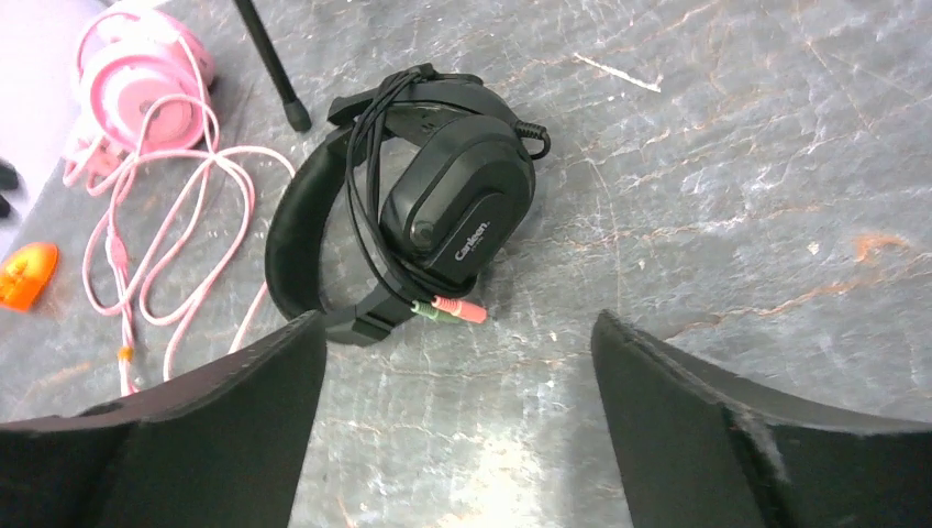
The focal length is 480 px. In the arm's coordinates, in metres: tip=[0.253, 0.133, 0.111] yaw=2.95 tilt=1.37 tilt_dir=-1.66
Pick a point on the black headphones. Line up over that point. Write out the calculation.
Black headphones: at (457, 202)
Going straight down, the gripper lands at: (554, 385)
Offset right in the picture: about -0.019 m
Offset up in the picture: about 0.071 m
Picture right, in the arm's axes = (cos(yaw), sin(yaw)) = (cos(2.95), sin(2.95)) = (-0.982, 0.190)
Picture up, in the arm's axes = (-sin(yaw), cos(yaw)) = (-0.190, -0.982)
Move = offset right * picture right + offset up * picture up = -0.019 * (-0.982, 0.190) + 0.071 * (-0.190, -0.982) = (0.005, -0.073) m
Goal = tip + move = (0.253, 0.133) + (0.005, -0.073) = (0.258, 0.060) m
Distance to move = sqrt(0.005^2 + (-0.073)^2) = 0.073 m
Lined up already (within 0.02 m)? 0.073 >= 0.02, so no
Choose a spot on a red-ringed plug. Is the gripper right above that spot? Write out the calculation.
Red-ringed plug: at (457, 307)
Going straight down, the gripper lands at: (554, 385)
Offset right in the picture: about -0.036 m
Offset up in the picture: about 0.036 m
Picture right, in the arm's axes = (cos(yaw), sin(yaw)) = (cos(2.95), sin(2.95)) = (-0.982, 0.190)
Picture up, in the arm's axes = (-sin(yaw), cos(yaw)) = (-0.190, -0.982)
Move = offset right * picture right + offset up * picture up = -0.036 * (-0.982, 0.190) + 0.036 * (-0.190, -0.982) = (0.029, -0.042) m
Goal = tip + move = (0.253, 0.133) + (0.029, -0.042) = (0.282, 0.091) m
Distance to move = sqrt(0.029^2 + (-0.042)^2) = 0.051 m
Lined up (within 0.02 m)? 0.051 >= 0.02, so no
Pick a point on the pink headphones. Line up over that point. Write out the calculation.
Pink headphones: at (141, 70)
Going straight down, the gripper lands at: (554, 385)
Offset right in the picture: about -0.330 m
Offset up in the picture: about 0.294 m
Picture right, in the arm's axes = (cos(yaw), sin(yaw)) = (cos(2.95), sin(2.95)) = (-0.982, 0.190)
Picture up, in the arm's axes = (-sin(yaw), cos(yaw)) = (-0.190, -0.982)
Move = offset right * picture right + offset up * picture up = -0.330 * (-0.982, 0.190) + 0.294 * (-0.190, -0.982) = (0.268, -0.351) m
Goal = tip + move = (0.253, 0.133) + (0.268, -0.351) = (0.521, -0.218) m
Distance to move = sqrt(0.268^2 + (-0.351)^2) = 0.442 m
Lined up already (within 0.02 m)? 0.442 >= 0.02, so no
